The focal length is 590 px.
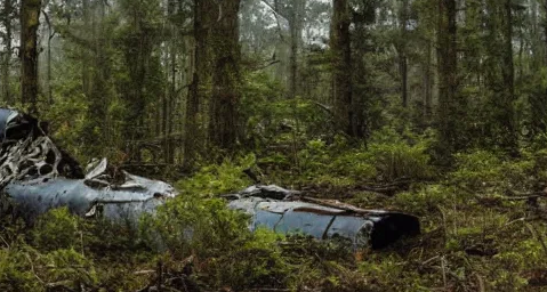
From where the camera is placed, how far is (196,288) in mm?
4669

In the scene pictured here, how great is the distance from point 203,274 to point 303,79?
80.2 feet

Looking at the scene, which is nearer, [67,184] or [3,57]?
[67,184]

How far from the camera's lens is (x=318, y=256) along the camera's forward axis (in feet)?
18.2

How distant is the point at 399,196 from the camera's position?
8565 millimetres

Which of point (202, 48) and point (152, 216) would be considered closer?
point (152, 216)

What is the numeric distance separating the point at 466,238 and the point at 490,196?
2.27 metres

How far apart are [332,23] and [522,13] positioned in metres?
16.8

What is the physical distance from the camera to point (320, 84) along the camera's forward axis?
3032 centimetres

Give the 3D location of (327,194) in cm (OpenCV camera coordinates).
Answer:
(78, 72, 926)

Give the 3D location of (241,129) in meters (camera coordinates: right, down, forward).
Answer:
(-0.80, -0.41, 14.13)

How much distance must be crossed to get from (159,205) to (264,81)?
10224 millimetres

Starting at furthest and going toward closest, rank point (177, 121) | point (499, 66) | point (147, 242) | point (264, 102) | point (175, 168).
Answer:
1. point (177, 121)
2. point (499, 66)
3. point (264, 102)
4. point (175, 168)
5. point (147, 242)

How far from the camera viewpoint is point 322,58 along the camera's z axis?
1374 cm

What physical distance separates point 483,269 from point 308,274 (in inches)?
54.7

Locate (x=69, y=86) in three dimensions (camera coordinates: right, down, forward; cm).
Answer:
(-588, -171, 1617)

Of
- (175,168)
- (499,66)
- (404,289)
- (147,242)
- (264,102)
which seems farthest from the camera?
(499,66)

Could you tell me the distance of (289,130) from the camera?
14.0 meters

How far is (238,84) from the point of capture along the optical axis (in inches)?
490

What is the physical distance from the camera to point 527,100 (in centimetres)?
1682

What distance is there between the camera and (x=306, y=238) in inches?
224

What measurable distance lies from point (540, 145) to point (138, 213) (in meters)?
8.06

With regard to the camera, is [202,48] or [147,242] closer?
[147,242]
